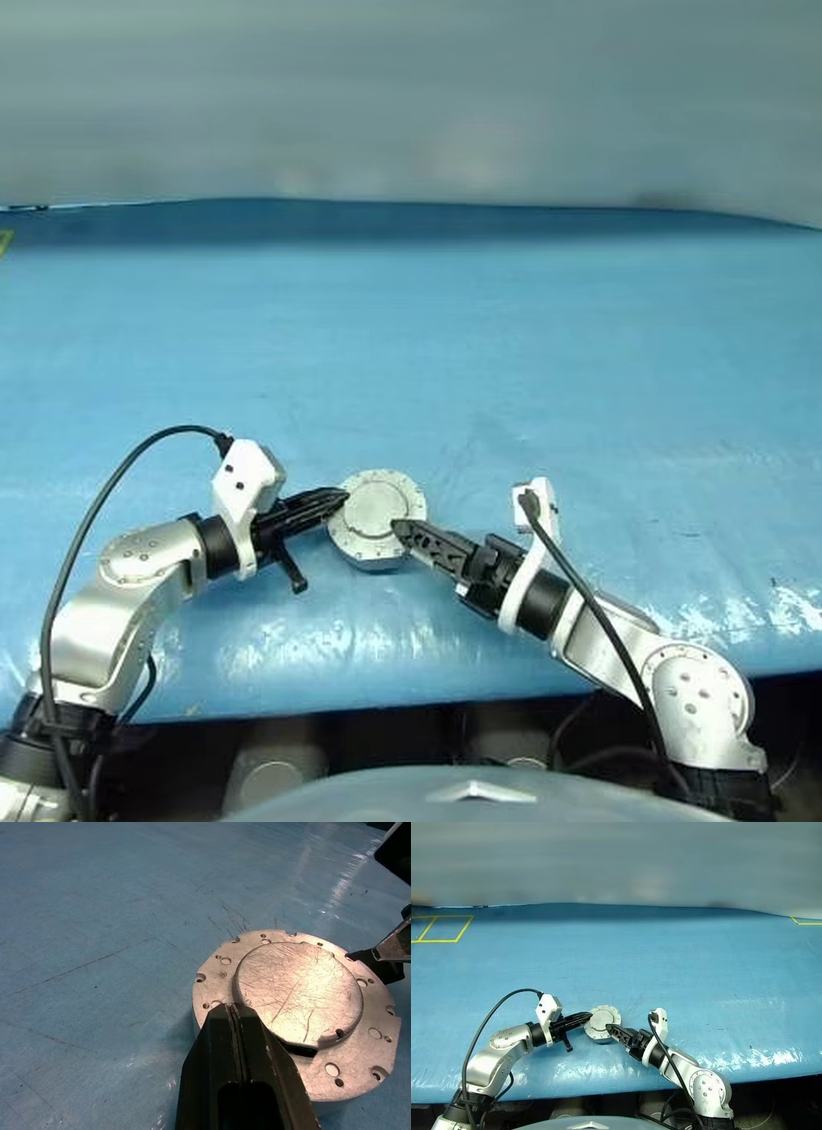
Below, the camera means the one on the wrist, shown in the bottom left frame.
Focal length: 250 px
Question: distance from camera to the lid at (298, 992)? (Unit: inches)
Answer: 4 inches, roughly.

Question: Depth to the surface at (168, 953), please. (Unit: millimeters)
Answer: Roughly 176 millimeters from the viewpoint.

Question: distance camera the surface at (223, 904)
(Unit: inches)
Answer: I'd estimate 9 inches.

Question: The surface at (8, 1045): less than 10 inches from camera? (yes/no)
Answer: Yes

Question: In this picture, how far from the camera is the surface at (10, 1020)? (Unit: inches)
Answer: The camera is 5 inches from the surface at (10, 1020).

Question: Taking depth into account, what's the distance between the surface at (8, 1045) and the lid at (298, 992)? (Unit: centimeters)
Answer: About 13 centimeters.

